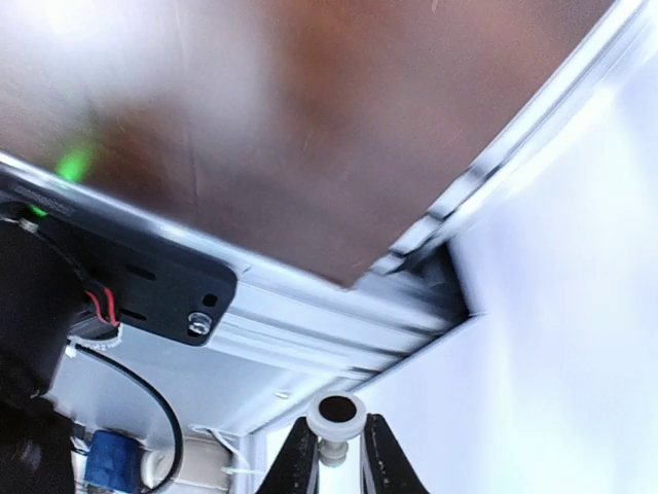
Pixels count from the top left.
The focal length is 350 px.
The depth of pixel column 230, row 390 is 10in.
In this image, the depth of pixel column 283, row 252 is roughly 6in.
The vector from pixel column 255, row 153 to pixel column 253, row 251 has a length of 2in.
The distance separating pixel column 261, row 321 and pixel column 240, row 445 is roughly 10in.
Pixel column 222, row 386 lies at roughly 10in from the camera.
